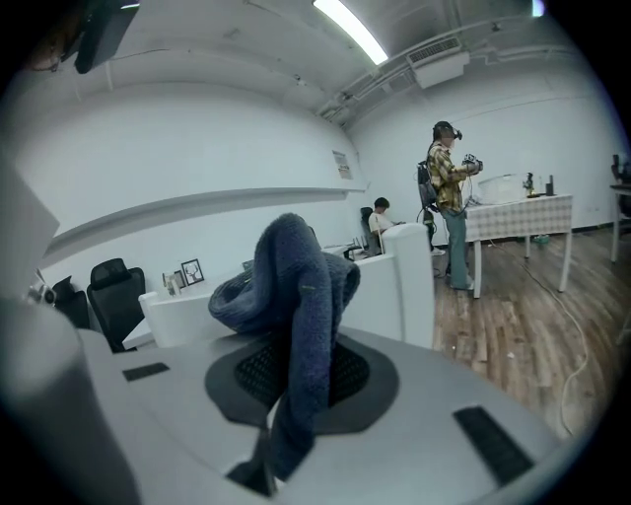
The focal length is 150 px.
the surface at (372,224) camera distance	236.3 centimeters
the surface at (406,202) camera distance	235.8 centimeters
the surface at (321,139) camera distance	209.9 centimeters
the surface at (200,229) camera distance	112.1 centimeters
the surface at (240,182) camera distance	125.0 centimeters
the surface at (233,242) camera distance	130.4 centimeters
